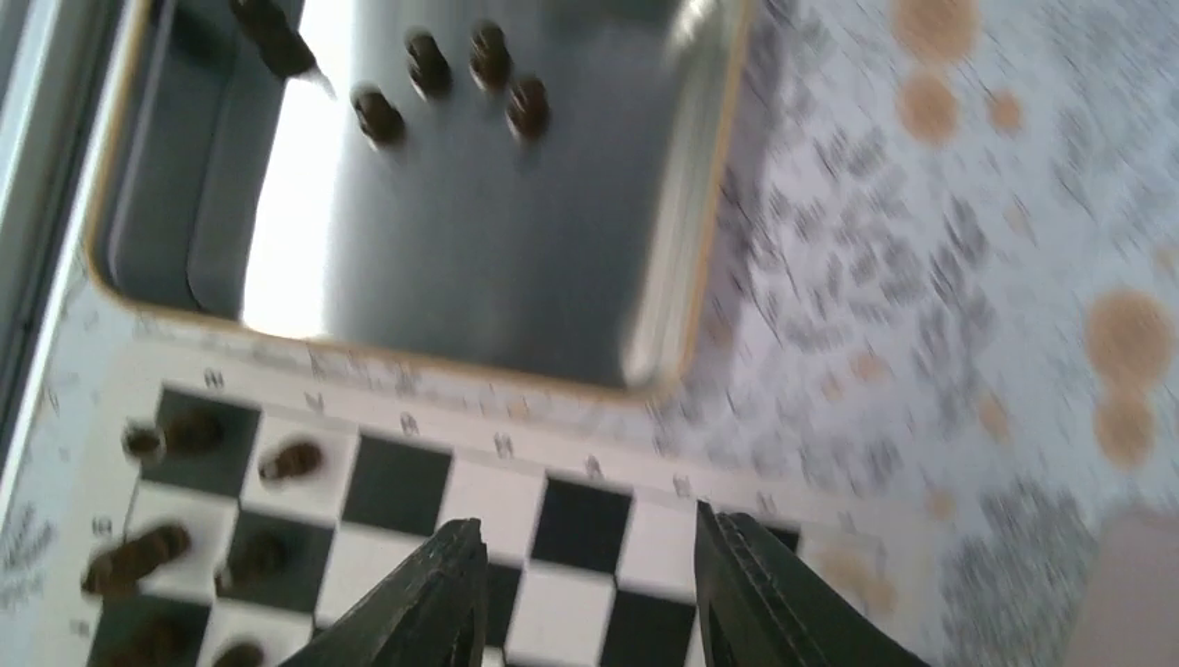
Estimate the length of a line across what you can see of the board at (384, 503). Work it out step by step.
Physical size ≈ 32.0 cm
Edge pixels: (70, 503), (884, 503)
Size in the image = 884 - 70 = 814 px
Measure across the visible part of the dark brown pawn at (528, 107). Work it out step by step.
Physical size ≈ 2.4 cm
Edge pixels: (528, 77), (528, 138)
Size in the image = 138 - 77 = 61 px
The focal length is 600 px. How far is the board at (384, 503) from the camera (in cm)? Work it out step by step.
Depth = focal length × physical size / size in the image = 600 × 32.0 / 814 = 23.6 cm
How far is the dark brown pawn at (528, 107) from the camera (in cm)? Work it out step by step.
Depth = focal length × physical size / size in the image = 600 × 2.4 / 61 = 23.6 cm
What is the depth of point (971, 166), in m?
0.265
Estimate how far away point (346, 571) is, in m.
0.228
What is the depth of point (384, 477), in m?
0.231
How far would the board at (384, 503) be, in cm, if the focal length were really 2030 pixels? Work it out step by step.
Depth = focal length × physical size / size in the image = 2030 × 32.0 / 814 = 79.8 cm
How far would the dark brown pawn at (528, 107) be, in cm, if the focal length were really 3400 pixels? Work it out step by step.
Depth = focal length × physical size / size in the image = 3400 × 2.4 / 61 = 133.8 cm
